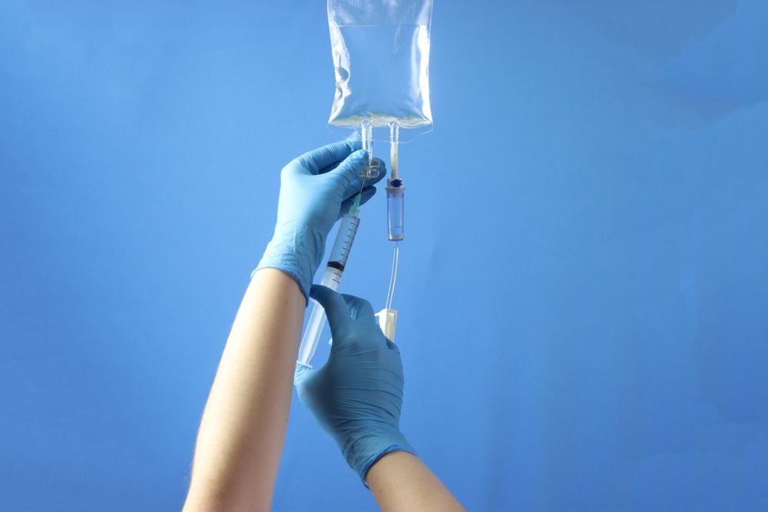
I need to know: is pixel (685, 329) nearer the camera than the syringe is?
No
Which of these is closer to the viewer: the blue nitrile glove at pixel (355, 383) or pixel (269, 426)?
Pixel (269, 426)
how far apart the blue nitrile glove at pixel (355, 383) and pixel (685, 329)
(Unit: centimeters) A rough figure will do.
46 centimeters
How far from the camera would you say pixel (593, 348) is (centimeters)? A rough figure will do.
121 centimeters
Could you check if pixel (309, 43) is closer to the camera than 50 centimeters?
No
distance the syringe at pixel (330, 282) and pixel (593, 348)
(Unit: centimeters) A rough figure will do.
36 centimeters
